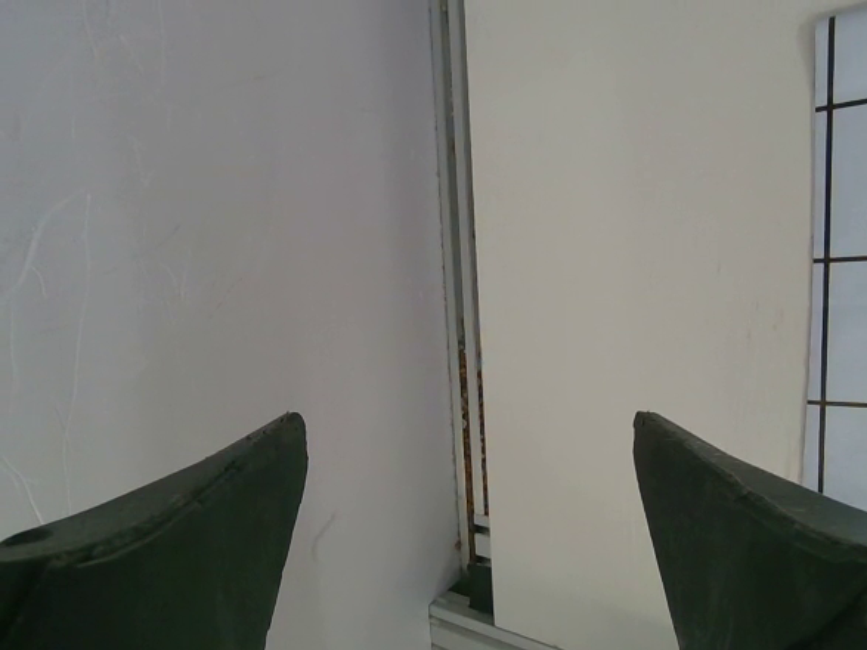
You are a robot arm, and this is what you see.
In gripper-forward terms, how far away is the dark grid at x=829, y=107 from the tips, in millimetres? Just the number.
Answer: 221
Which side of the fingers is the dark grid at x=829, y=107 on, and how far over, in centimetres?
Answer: right: 19.6
